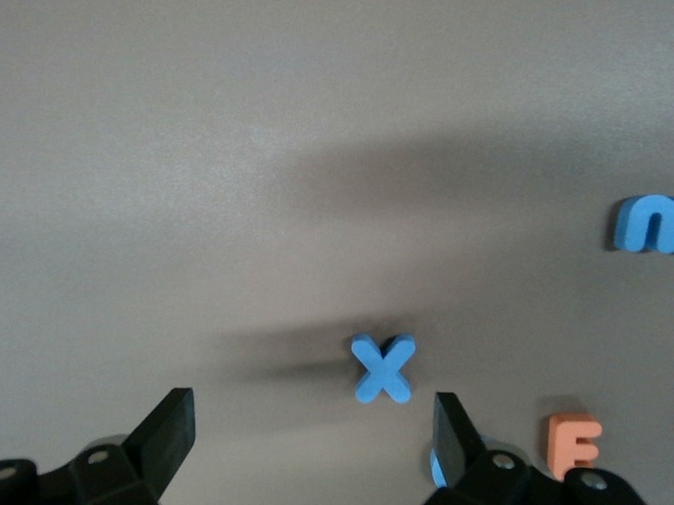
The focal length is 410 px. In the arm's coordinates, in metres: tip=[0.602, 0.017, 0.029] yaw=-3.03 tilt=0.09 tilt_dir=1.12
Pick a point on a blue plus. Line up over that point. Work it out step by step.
Blue plus: pixel (382, 376)
Where the gripper would land: (322, 373)
Offset right in the image ≈ 0.028 m
Offset up in the image ≈ 0.002 m
Image right, in the arm's axes = (cos(yaw), sin(yaw)) = (cos(-3.03), sin(-3.03)) = (-0.994, -0.111)
Image up, in the arm's axes = (-sin(yaw), cos(yaw)) = (0.111, -0.994)
Move = offset right × image right + offset up × image up = 0.028 × (-0.994, -0.111) + 0.002 × (0.111, -0.994) = (-0.028, -0.005) m
Goal = tip + move = (0.602, 0.017) + (-0.028, -0.005) = (0.574, 0.012) m
Distance to move = √((-0.028)² + (-0.005)²) = 0.028 m
Lined up before moving (within 0.02 m)? 0.028 ≥ 0.02, so no
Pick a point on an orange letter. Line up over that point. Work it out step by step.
Orange letter: pixel (572, 449)
Where the gripper would land: (322, 373)
Offset right in the image ≈ 0.119 m
Offset up in the image ≈ -0.036 m
Image right, in the arm's axes = (cos(yaw), sin(yaw)) = (cos(-3.03), sin(-3.03)) = (-0.994, -0.111)
Image up, in the arm's axes = (-sin(yaw), cos(yaw)) = (0.111, -0.994)
Move = offset right × image right + offset up × image up = 0.119 × (-0.994, -0.111) + (-0.036) × (0.111, -0.994) = (-0.122, 0.023) m
Goal = tip + move = (0.602, 0.017) + (-0.122, 0.023) = (0.480, 0.040) m
Distance to move = √((-0.122)² + 0.023²) = 0.124 m
Lined up before moving (within 0.02 m)? 0.124 ≥ 0.02, so no
